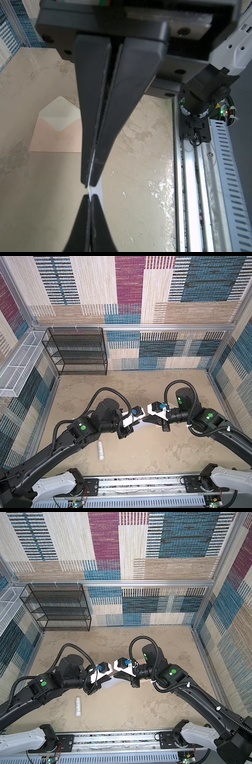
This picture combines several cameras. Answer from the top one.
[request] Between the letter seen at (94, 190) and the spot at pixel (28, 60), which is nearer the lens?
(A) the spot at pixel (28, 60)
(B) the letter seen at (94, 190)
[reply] B
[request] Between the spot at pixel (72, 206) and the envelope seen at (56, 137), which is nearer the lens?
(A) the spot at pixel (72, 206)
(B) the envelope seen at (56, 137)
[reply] A
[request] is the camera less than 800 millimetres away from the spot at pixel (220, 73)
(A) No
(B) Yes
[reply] B
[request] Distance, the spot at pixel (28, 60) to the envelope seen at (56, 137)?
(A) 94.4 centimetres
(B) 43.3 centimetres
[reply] B
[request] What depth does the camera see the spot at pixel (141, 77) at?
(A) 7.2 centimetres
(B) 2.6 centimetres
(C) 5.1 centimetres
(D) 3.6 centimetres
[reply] A
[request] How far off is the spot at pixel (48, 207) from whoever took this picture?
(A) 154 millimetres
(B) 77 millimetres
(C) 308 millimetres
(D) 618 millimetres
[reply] C
